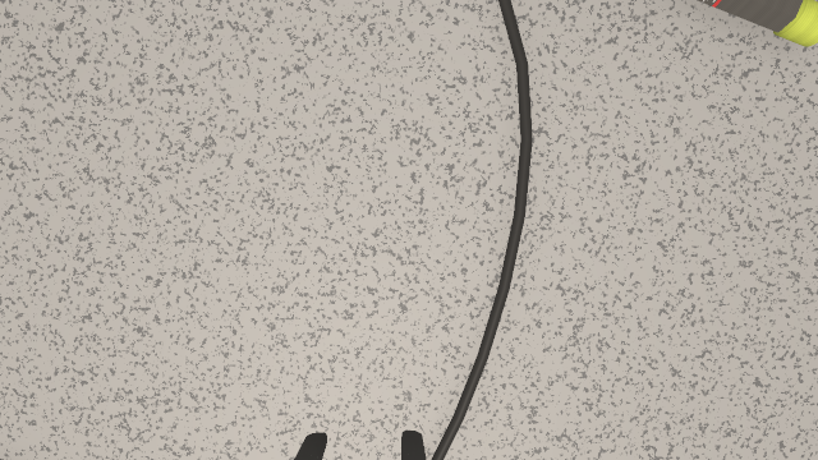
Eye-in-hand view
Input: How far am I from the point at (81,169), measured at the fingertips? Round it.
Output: 5 inches
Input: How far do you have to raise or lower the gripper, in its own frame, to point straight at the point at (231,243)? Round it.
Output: up: 2 inches
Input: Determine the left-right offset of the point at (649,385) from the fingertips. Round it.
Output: right: 3 inches
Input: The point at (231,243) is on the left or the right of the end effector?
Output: left
